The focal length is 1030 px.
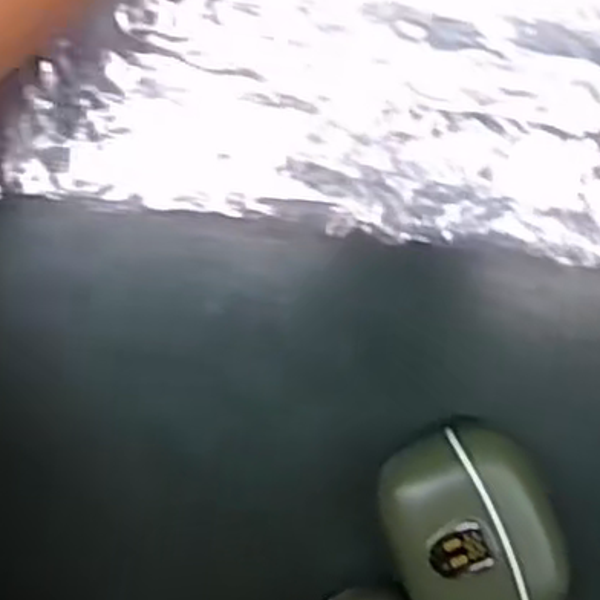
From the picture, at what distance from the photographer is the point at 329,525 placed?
0.305 meters

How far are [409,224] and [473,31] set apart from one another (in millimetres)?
55

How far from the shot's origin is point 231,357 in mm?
303

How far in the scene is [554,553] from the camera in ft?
0.912

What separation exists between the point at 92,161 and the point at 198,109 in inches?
1.31

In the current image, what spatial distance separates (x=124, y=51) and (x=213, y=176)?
0.041 metres

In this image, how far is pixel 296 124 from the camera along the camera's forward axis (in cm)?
29.2

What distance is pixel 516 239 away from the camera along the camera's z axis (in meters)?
0.296

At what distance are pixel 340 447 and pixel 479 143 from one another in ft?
0.317

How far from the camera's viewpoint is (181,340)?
0.306 m

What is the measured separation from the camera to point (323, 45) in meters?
0.286

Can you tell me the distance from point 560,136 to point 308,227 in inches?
2.96

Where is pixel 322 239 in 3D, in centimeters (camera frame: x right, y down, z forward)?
(0.6, -1.7, 29.7)

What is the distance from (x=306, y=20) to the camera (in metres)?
0.290

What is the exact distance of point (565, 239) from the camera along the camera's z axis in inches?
11.58

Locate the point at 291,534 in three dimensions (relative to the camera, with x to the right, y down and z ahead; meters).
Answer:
(-0.003, 0.070, 0.305)

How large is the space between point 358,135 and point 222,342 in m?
0.070

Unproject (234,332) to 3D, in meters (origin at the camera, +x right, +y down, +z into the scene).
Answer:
(-0.019, 0.010, 0.301)
